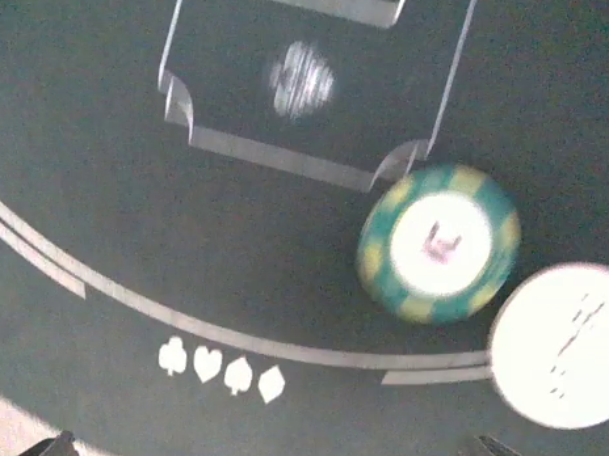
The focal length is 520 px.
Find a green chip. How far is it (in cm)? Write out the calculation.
Position in the image: (440, 236)
Edge pixels: (381, 199), (498, 289)
Apparent size = √((498 - 381)² + (289 - 199)²) = 148 px
Actual size ≈ 4.0 cm
Distance from the camera = focal length × actual size / apparent size = 520 × 4.0 / 148 = 14.1 cm
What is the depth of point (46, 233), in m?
0.17
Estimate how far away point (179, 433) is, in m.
0.17
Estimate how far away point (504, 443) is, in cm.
15.9
